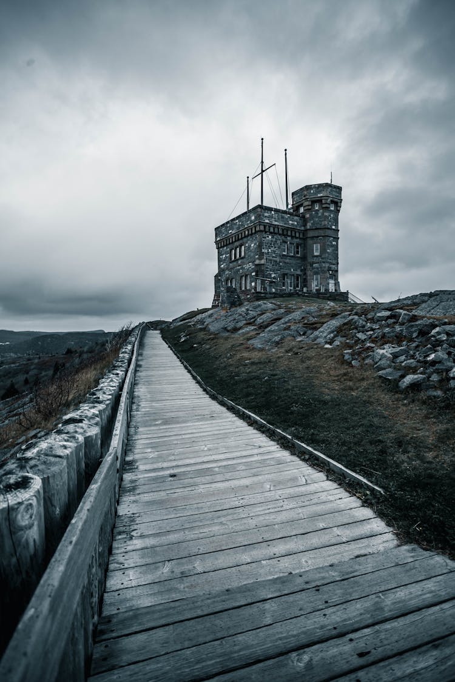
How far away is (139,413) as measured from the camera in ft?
24.8

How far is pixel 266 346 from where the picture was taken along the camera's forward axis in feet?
49.1

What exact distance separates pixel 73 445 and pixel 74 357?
27.9m

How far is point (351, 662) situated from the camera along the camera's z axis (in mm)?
1997

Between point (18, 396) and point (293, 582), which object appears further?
point (18, 396)

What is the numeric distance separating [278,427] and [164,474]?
8.98 ft

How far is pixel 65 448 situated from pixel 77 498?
16.8 inches

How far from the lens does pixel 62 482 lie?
2162 mm

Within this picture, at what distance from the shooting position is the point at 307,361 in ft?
38.2

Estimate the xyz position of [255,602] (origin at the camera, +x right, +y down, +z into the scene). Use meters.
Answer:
(0.21, 1.96, 2.43)

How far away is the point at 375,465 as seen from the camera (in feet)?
15.9

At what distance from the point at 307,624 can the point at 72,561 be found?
172 centimetres

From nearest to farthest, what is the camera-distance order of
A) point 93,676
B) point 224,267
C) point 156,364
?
point 93,676, point 156,364, point 224,267

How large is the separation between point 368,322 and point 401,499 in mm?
10030

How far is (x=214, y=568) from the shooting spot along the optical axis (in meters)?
2.78

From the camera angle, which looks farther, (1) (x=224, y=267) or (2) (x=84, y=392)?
(1) (x=224, y=267)

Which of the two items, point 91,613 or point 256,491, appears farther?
point 256,491

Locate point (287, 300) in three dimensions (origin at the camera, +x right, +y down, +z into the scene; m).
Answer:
(5.34, -3.60, 28.78)

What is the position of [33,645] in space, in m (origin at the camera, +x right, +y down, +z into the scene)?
(-0.66, 1.03, 1.10)

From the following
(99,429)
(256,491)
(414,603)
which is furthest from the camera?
(256,491)

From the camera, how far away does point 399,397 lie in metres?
7.43

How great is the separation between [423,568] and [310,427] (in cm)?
369

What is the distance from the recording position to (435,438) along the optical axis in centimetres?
558
